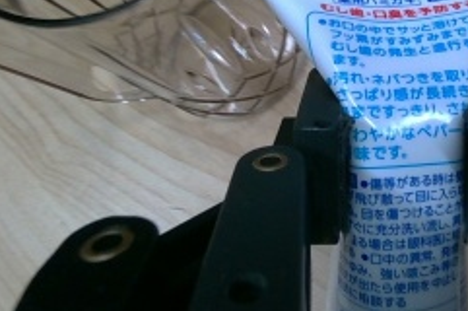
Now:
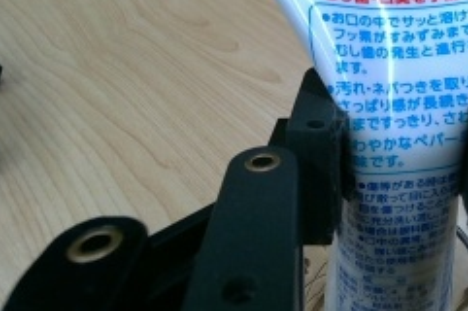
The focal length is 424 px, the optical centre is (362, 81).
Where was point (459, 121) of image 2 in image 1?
moved
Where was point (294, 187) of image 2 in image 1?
on the gripper
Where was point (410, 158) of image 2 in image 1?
moved
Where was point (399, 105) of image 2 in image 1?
moved
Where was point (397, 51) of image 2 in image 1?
moved
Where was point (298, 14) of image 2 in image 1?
moved
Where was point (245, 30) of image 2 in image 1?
out of view
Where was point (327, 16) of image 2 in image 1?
moved
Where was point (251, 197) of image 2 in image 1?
on the gripper
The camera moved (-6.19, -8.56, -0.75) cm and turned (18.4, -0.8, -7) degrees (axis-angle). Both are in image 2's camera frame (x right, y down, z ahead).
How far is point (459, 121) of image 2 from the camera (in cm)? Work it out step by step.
Same point in image 1: it moved, so can't triangulate
Depth: about 8.6 cm
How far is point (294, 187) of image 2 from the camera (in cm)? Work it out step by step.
Same point in image 1: it moves with the camera, so can't triangulate
Depth: about 6.5 cm
